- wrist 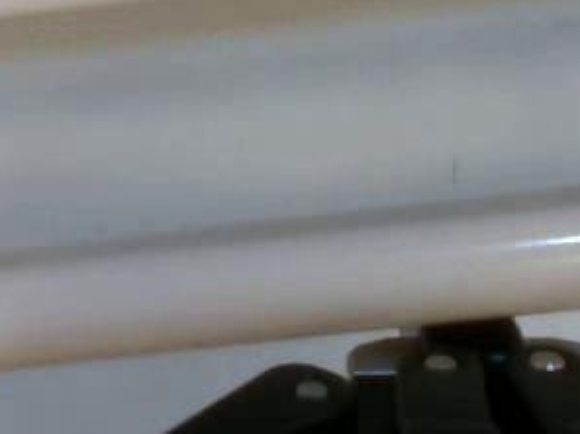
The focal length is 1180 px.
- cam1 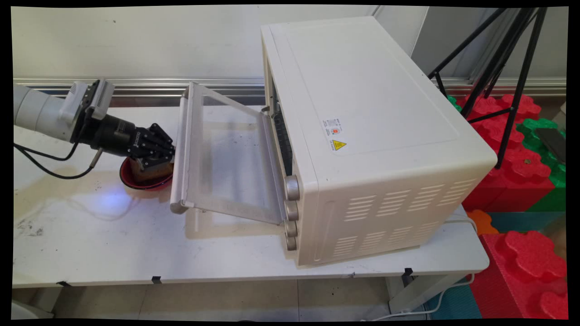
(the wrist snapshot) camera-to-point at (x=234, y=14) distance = 0.423 m.
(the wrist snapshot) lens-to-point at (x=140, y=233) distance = 0.382 m.
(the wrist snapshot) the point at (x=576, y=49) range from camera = 0.405 m.
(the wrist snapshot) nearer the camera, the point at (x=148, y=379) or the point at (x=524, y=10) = The point at (x=148, y=379).
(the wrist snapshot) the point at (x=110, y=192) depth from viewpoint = 0.390 m.
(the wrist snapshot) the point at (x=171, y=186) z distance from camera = 0.390 m.
